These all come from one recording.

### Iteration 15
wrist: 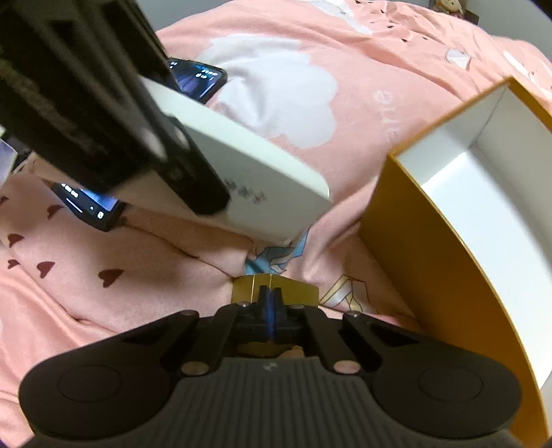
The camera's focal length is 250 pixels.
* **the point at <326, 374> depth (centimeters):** 5.2

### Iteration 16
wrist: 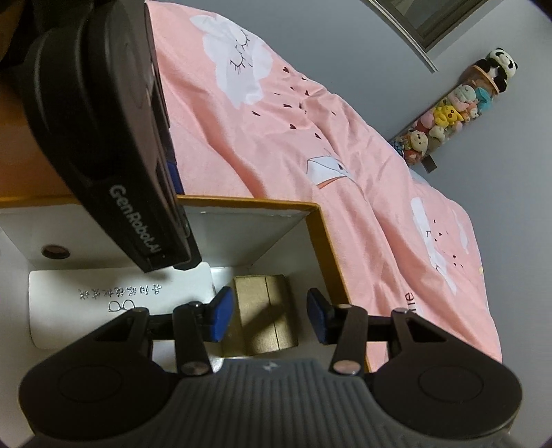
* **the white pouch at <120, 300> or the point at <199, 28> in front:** white pouch at <120, 300>
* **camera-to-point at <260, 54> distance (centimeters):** 36.9
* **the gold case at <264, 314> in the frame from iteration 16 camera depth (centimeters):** 17.9
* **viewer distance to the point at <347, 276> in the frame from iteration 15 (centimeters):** 20.8
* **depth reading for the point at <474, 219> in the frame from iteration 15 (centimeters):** 20.3
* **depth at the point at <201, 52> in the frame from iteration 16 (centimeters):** 24.3
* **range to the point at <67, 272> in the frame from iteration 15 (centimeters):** 11.8
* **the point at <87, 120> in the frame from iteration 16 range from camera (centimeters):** 3.5
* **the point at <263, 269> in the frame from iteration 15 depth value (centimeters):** 20.3
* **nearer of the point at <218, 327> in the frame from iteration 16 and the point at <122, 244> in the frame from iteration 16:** point at <122, 244> in the frame from iteration 16
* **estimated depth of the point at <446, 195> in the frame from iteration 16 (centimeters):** 154.3
